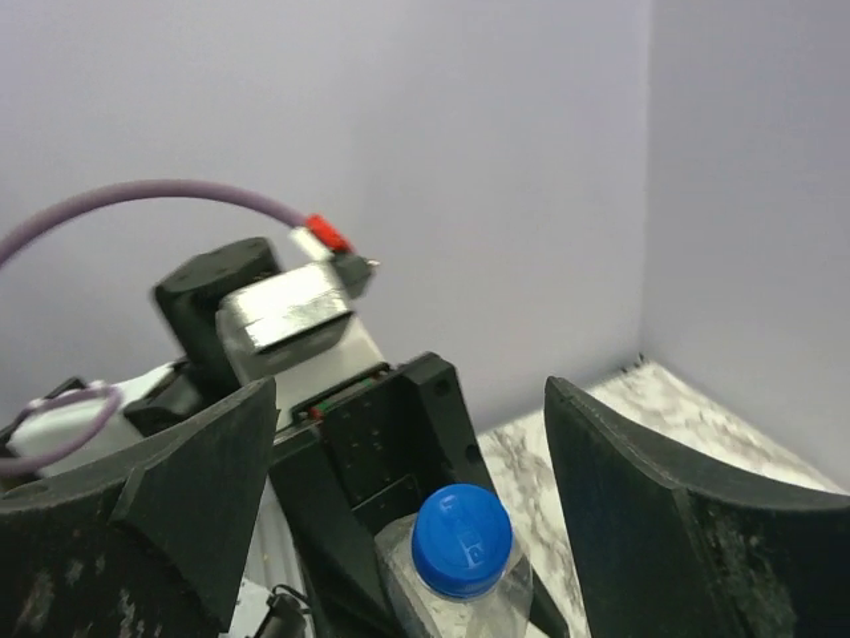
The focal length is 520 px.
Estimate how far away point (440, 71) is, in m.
0.67
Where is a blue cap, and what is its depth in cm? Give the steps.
Pixel: (461, 531)
Opposite edges: (443, 595), (479, 487)
Size in the image = √((479 − 443)² + (595 − 487)²) = 114 px
True size ≈ 3.2 cm
Distance = focal length × true size / size in the image = 520 × 3.2 / 114 = 14.6 cm
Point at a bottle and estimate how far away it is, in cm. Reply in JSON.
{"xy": [453, 561], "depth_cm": 14.9}
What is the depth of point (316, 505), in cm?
19.2
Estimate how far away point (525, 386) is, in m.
0.98
